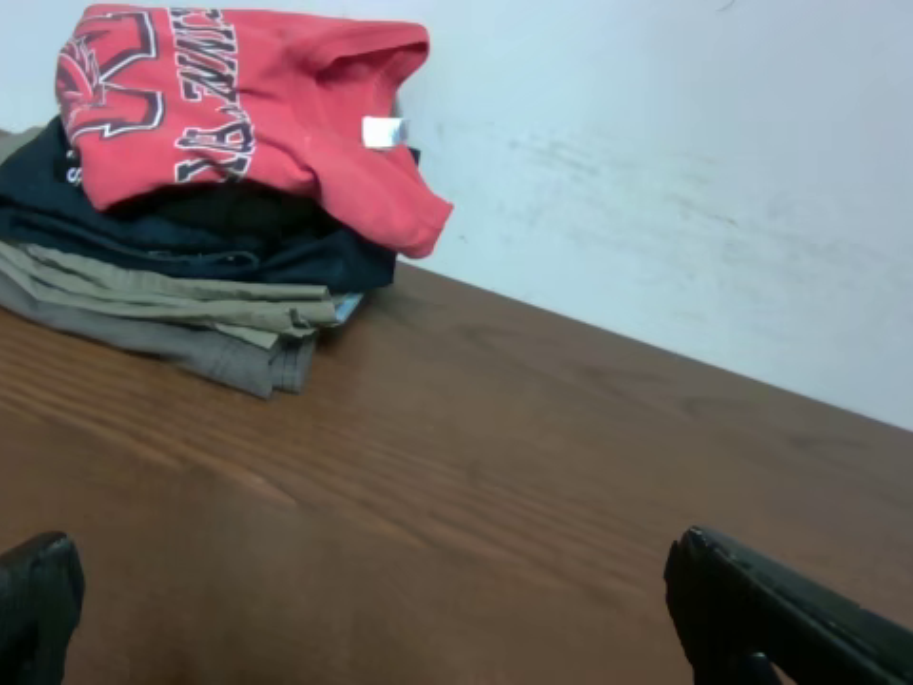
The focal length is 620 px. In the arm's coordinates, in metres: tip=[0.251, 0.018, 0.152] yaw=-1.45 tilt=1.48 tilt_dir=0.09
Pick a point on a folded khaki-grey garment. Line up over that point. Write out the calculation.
Folded khaki-grey garment: pixel (88, 288)
Where the gripper would land: below the image
Gap right in the image ≈ -0.142 m
Gap up in the image ≈ 0.280 m
Image right, in the arm's axes = (cos(yaw), sin(yaw)) = (cos(-1.45), sin(-1.45)) = (0.121, -0.993)
Image up, in the arm's axes = (-sin(yaw), cos(yaw)) = (0.993, 0.121)
Move = gap right × image right + gap up × image up = -0.142 × (0.121, -0.993) + 0.280 × (0.993, 0.121) = (0.261, 0.175) m
New position = tip + move = (0.251, 0.018) + (0.261, 0.175) = (0.512, 0.193) m
Distance to move = √(0.261² + 0.175²) = 0.314 m
Already lined up (within 0.02 m)? 0.314 ≥ 0.02, so no
